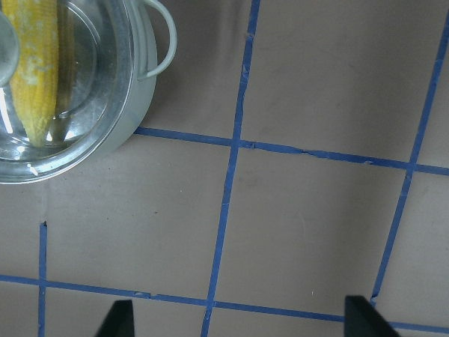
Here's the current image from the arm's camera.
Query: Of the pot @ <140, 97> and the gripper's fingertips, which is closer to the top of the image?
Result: The pot @ <140, 97>.
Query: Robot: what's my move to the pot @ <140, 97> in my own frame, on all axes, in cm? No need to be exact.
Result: Left 8 cm, up 12 cm, forward 21 cm.
